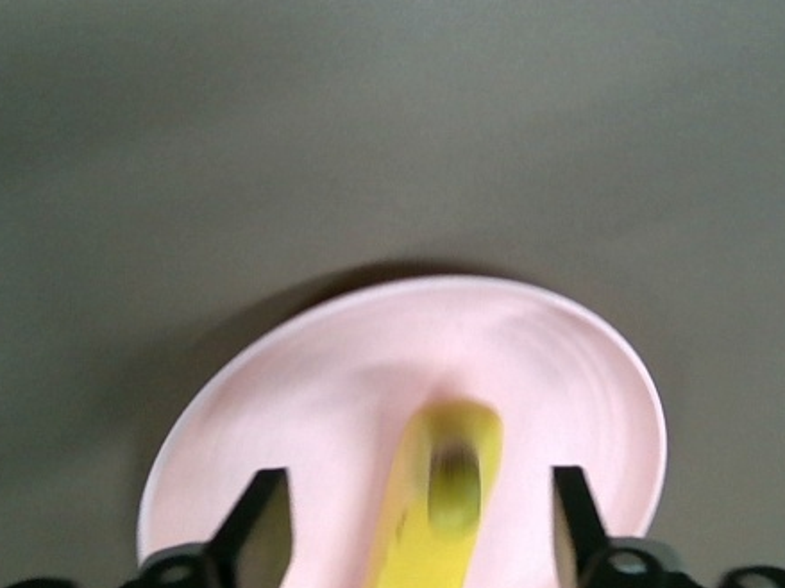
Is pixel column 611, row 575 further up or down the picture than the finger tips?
Down.
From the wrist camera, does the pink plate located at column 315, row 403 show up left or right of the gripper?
Left.
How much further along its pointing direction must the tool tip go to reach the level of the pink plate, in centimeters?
8.2 cm.
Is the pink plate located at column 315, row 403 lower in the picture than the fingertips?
No.
